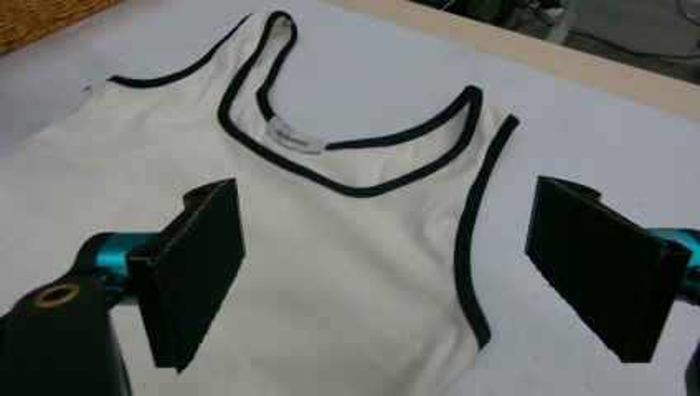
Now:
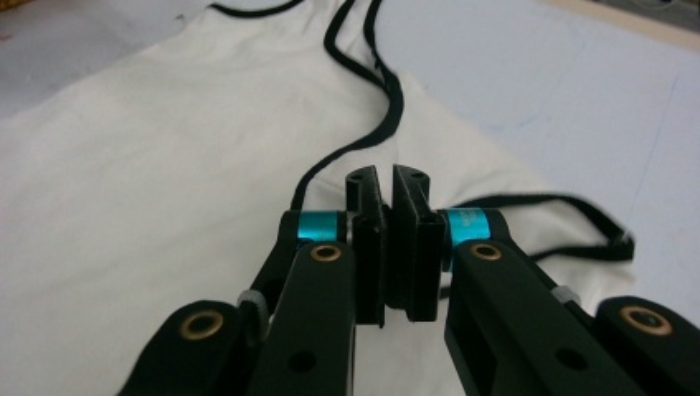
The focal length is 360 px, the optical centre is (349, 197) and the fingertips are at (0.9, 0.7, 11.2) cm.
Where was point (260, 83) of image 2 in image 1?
[147, 160]
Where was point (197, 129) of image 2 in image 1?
[77, 217]
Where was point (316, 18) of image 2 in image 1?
[214, 82]
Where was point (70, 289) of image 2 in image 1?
out of view
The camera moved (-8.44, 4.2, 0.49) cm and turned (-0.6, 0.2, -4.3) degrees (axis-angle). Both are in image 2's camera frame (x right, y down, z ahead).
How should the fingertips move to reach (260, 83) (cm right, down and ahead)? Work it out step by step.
In image 1: (147, 160)
Lens distortion: small
Corrected for the turn = (147, 160) rotated by (0.6, -0.2, 4.3) degrees = (149, 141)
Parallax in x = 149 - 260 = -111 px
Pixels from centre = 149 - 349 = -200 px
Depth = (focal length · move right - pixels from centre · move ahead) / parallax = (360 · (-8.44) - (-200) · 0.49) / (-111) = (-3038.4 - (-98)) / (-111) = -2940.4 / (-111) = 26.5 cm
Right of the camera = (x - centre x) · depth / focal length = (260 - 349) · 26.5 / 360 = -6.6 cm
Down from the camera = (y - centre y) · depth / focal length = (83 - 197) · 26.5 / 360 = -8.4 cm
Offset = (right, down, depth) - fingertips = (-6.6, -8.4, 26.5) - (0.9, 0.7, 11.2) = (-7.5, -9.1, 15.3) cm
Between the fingers? no
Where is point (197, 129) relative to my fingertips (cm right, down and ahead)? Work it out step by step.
In image 1: (77, 217)
Lens distortion: small
Corrected for the turn = (77, 217) rotated by (0.6, -0.2, 4.3) degrees = (74, 193)
Parallax in x = 74 - 197 = -123 px
Pixels from centre = 74 - 349 = -275 px
Depth = (focal length · move right - pixels from centre · move ahead) / parallax = (360 · (-8.44) - (-275) · 0.49) / (-123) = (-3038.4 - (-134.75)) / (-123) = -2903.65 / (-123) = 23.6 cm
Right of the camera = (x - centre x) · depth / focal length = (197 - 349) · 23.6 / 360 = -10.0 cm
Down from the camera = (y - centre y) · depth / focal length = (129 - 197) · 23.6 / 360 = -4.5 cm
Offset = (right, down, depth) - fingertips = (-10.0, -4.5, 23.6) - (0.9, 0.7, 11.2) = (-10.9, -5.2, 12.4) cm
Between the fingers? no
